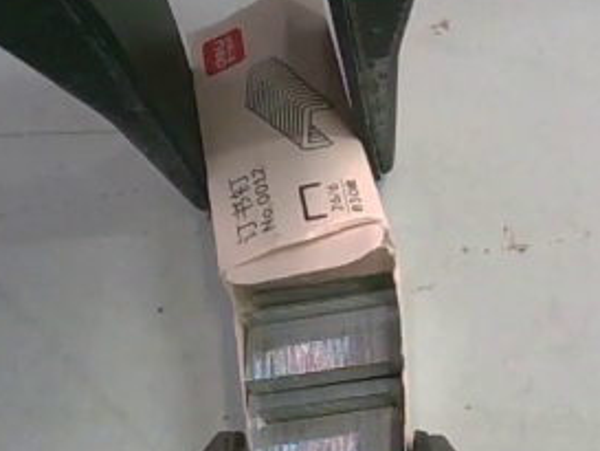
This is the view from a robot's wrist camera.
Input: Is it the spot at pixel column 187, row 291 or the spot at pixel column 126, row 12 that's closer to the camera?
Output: The spot at pixel column 126, row 12.
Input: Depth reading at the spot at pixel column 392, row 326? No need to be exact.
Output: 6 inches.
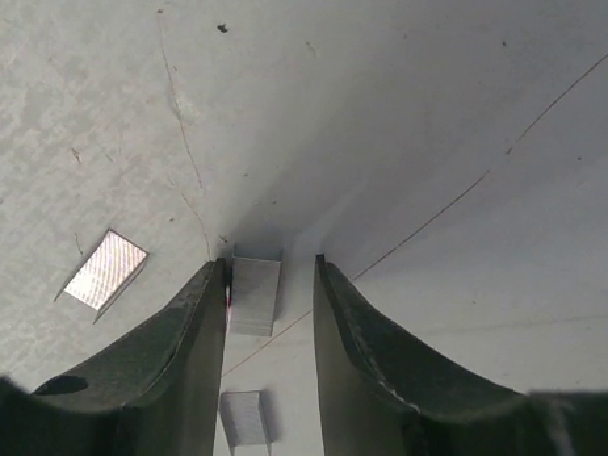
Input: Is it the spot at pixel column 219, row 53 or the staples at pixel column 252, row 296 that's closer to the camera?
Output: The spot at pixel column 219, row 53.
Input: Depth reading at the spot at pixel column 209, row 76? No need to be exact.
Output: 5 inches.
